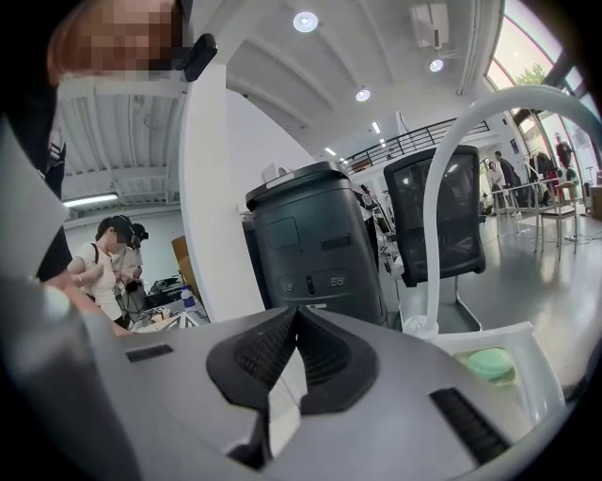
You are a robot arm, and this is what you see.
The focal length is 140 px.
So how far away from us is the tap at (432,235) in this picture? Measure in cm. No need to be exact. About 13 centimetres.
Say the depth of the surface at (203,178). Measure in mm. Close to 533 millimetres.
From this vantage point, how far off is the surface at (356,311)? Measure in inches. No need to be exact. It's 22 inches away.
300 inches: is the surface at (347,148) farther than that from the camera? no
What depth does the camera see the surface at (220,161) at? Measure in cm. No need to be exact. Its depth is about 60 centimetres.
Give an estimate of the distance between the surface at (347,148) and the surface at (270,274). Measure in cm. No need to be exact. Around 653 centimetres.
